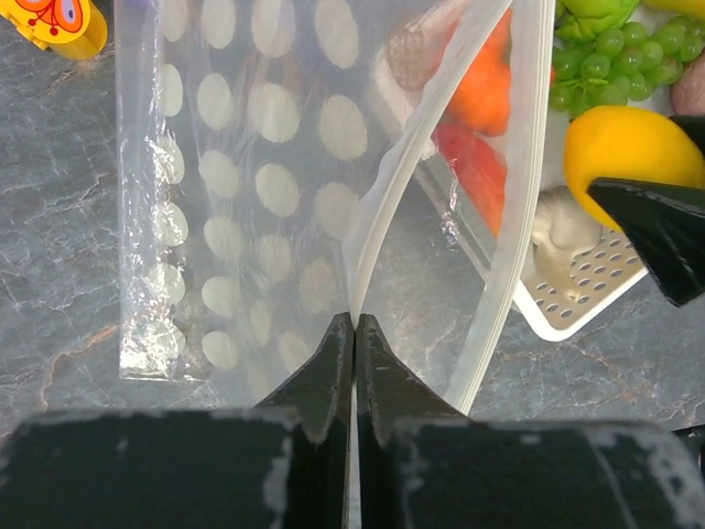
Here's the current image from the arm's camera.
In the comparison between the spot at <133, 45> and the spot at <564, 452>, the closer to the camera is the spot at <564, 452>.
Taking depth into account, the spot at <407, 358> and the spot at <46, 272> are 258 millimetres apart.
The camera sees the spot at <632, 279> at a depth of 312 millimetres.
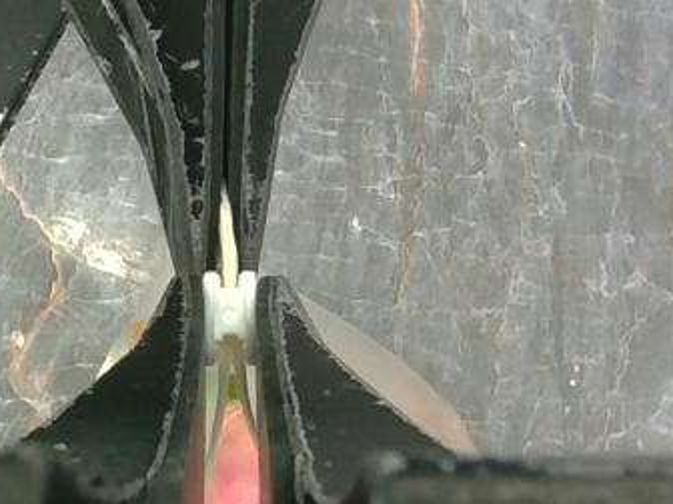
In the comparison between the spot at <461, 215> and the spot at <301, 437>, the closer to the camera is the spot at <301, 437>.
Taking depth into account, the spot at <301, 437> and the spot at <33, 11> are 341 millimetres apart.
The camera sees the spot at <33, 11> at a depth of 369 millimetres.
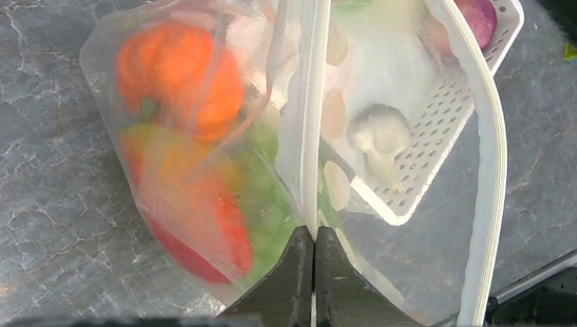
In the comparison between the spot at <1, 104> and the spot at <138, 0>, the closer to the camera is the spot at <1, 104>.
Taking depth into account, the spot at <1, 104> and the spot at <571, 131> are 693 millimetres apart.
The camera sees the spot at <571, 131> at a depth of 641 millimetres.
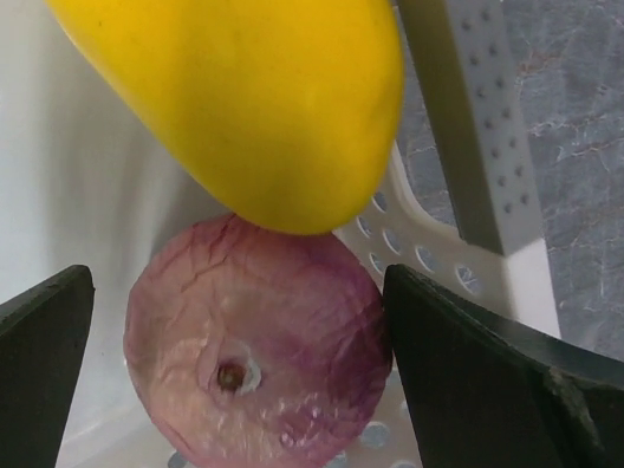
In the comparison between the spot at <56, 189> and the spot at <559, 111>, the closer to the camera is the spot at <56, 189>.
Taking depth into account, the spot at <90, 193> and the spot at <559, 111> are 185 millimetres apart.
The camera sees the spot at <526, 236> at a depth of 114 millimetres.
